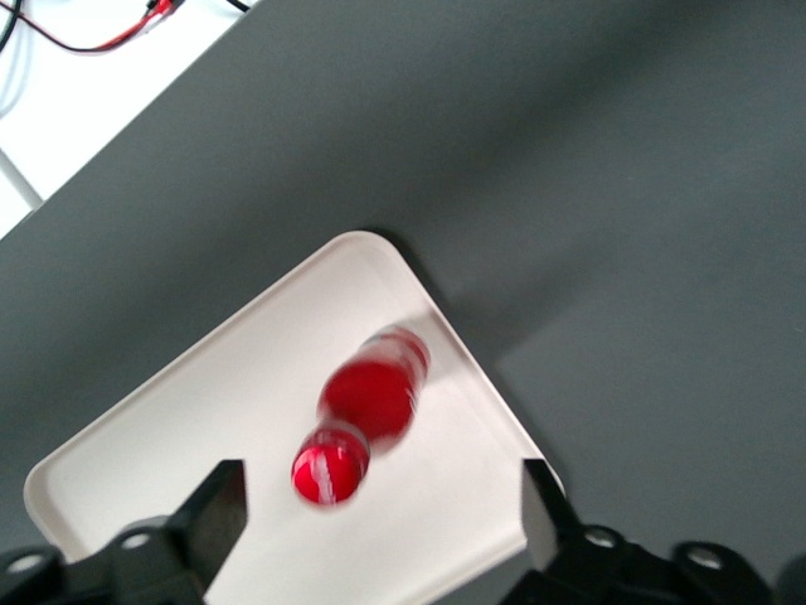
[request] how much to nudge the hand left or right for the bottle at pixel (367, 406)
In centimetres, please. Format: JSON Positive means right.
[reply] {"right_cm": -1.0}
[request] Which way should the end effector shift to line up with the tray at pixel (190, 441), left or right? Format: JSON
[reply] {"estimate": "left"}
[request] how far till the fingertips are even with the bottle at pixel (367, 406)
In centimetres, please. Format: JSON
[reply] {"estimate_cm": 7.6}
